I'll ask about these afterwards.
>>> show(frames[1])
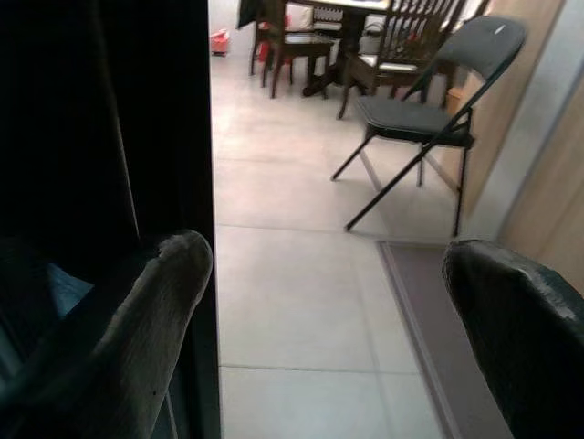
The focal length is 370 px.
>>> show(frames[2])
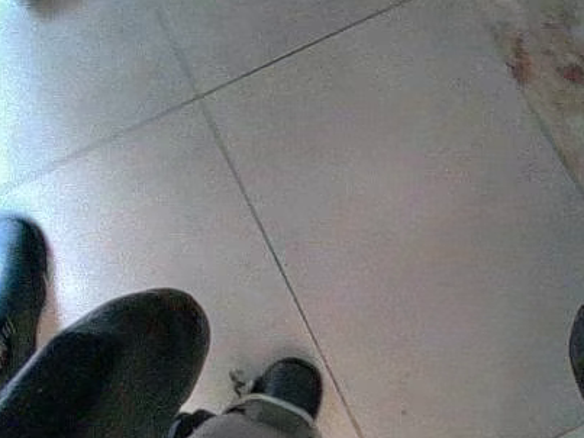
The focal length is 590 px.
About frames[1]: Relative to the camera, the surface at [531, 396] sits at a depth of 68 mm.
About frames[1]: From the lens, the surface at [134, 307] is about 63 mm away.
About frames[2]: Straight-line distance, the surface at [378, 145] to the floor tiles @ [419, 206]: 74 mm.
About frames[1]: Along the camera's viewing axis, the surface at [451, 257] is 100 mm out.
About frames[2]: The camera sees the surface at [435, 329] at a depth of 579 mm.
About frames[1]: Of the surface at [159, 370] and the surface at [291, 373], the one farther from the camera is the surface at [291, 373].
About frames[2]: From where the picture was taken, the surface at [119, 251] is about 611 mm away.
